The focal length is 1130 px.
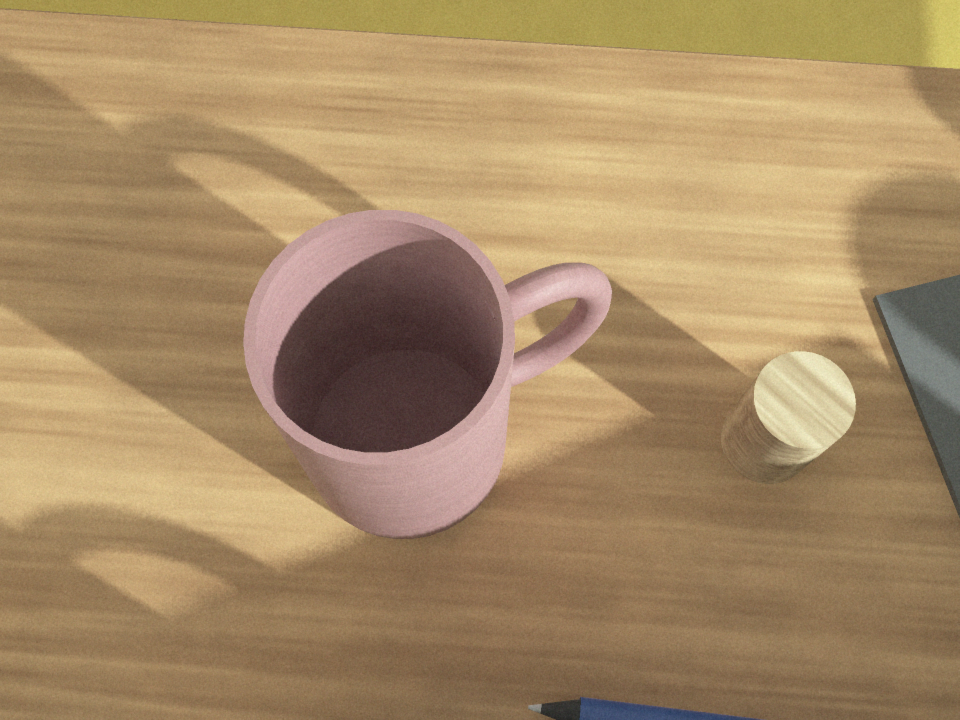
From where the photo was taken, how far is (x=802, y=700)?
14.14 inches

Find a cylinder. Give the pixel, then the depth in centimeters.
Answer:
(788, 417), 33.8 centimeters

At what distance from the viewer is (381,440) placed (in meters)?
0.382

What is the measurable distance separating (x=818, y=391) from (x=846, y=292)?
7.7 cm

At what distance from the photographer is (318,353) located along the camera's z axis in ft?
1.168

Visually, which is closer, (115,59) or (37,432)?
(37,432)

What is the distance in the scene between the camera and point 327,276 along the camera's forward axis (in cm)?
31.7

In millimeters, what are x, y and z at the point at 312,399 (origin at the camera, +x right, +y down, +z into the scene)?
(-55, 13, 373)

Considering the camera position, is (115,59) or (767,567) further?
(115,59)

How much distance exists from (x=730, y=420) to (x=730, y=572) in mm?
50

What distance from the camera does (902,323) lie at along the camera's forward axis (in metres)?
0.396

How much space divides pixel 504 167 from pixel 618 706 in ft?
0.639

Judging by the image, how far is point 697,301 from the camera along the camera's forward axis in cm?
40.3

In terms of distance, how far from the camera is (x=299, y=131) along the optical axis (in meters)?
0.424

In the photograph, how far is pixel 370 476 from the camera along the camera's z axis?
0.286 metres

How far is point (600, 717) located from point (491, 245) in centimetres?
16.7

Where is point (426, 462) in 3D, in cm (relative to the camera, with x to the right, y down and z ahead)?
(-1.3, 2.6, 28.1)

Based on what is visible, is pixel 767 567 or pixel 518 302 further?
pixel 767 567
